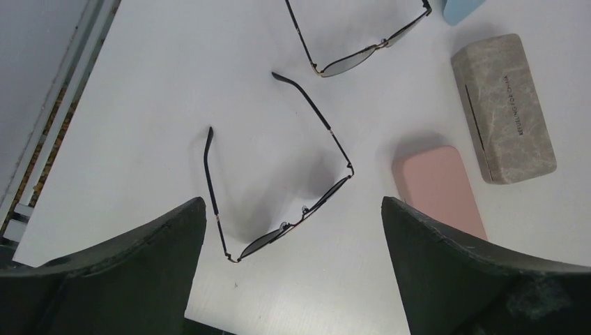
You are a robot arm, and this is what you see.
the grey-brown case at (504, 107) longest visible dimension:
0.16 m
the grey-brown case at (504, 107) depth from viewpoint:
0.32 m
the grey-brown case at (504, 107) → the pink case at (435, 185) length:
0.11 m
